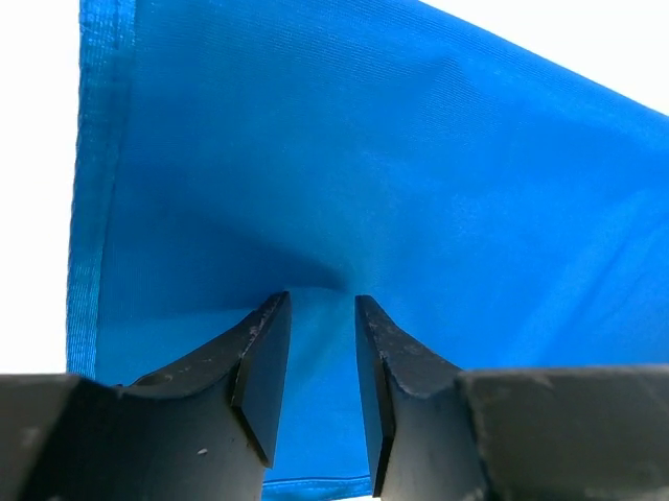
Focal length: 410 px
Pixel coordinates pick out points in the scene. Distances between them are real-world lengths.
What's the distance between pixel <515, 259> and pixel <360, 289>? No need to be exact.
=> approximately 3 inches
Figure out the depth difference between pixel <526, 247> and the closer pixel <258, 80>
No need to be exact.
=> approximately 3 inches
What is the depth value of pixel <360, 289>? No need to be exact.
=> approximately 6 inches
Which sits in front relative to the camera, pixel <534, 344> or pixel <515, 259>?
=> pixel <515, 259>
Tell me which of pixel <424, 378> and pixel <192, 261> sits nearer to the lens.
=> pixel <424, 378>
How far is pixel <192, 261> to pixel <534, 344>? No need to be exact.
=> approximately 7 inches
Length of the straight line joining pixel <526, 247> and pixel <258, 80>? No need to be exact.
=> approximately 5 inches
